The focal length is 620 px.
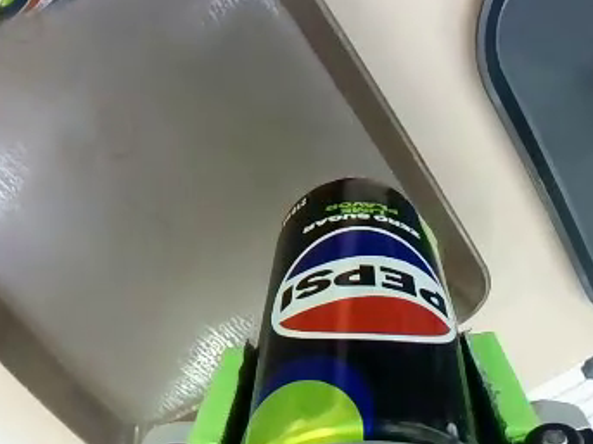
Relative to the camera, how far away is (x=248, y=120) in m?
0.323

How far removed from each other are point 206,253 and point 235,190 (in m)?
0.043

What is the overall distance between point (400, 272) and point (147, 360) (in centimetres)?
29.4

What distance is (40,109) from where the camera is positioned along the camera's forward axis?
1.040 feet

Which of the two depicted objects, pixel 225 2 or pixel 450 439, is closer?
pixel 450 439

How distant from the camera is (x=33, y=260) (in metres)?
0.359

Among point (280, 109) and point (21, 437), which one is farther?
point (21, 437)

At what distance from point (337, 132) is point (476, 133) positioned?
7.7cm

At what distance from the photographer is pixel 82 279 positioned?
0.365 meters

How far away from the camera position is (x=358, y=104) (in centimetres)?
31.9

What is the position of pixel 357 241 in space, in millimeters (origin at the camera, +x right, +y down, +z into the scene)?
(14, 5, 149)

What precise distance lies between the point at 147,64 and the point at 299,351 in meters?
0.232

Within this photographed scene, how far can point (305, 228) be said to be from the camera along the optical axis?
165mm

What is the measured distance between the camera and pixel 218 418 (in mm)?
114

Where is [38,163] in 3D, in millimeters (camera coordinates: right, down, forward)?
(-145, -32, 331)

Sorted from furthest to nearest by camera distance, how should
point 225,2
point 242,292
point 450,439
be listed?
point 242,292
point 225,2
point 450,439

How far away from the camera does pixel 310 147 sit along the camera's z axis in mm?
331
